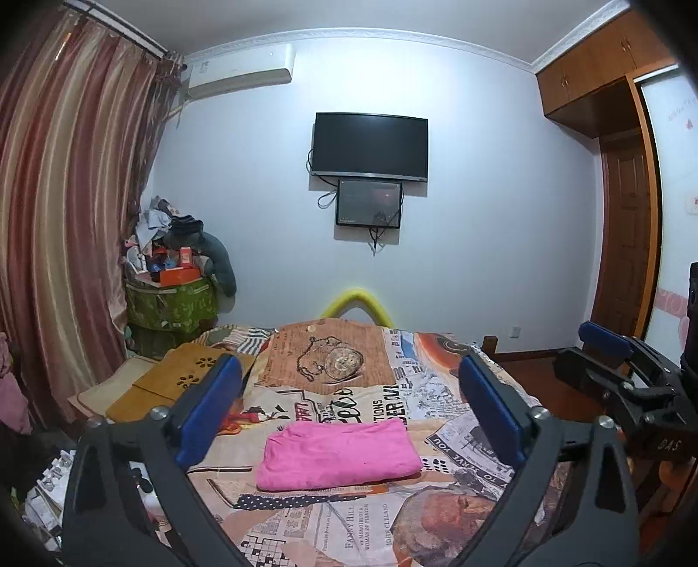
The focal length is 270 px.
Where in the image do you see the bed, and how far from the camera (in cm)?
(462, 419), 50.0 cm

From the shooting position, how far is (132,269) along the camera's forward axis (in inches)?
52.20

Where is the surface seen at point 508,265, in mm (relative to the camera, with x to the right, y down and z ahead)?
(1140, -121, 1704)

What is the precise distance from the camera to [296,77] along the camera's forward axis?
1.47 metres

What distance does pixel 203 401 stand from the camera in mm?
83

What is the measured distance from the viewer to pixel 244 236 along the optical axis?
5.622 ft

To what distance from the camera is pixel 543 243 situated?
5.448ft

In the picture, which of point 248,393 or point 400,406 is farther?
point 248,393

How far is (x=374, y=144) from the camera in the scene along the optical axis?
4.933 ft

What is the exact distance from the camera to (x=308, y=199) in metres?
1.66

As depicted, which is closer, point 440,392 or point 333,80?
point 440,392

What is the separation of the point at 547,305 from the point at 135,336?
3162mm

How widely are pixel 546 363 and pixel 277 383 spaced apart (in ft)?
7.07

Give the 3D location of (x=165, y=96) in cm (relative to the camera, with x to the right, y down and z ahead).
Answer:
(-147.7, -148.1, 135.9)

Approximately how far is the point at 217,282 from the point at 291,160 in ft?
3.13

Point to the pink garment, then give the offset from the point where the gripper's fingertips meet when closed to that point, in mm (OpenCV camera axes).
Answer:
(338, 454), offset (-20, 257, 257)

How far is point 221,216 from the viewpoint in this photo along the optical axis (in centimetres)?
168.9

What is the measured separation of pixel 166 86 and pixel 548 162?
310.4 cm

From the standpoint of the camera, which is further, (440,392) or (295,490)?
(440,392)

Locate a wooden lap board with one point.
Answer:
(183, 383)
